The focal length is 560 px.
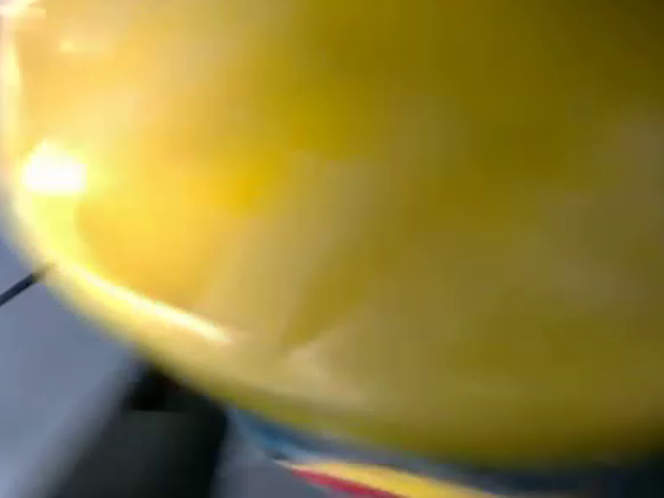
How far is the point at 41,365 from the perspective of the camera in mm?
267

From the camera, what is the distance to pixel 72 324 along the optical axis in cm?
27.7

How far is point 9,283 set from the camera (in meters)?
0.29

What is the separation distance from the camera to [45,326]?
278 mm

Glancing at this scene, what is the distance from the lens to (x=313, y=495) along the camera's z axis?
216 mm

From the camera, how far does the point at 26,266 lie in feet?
0.98

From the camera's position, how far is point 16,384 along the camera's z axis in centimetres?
26.4

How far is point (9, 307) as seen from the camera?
287 millimetres
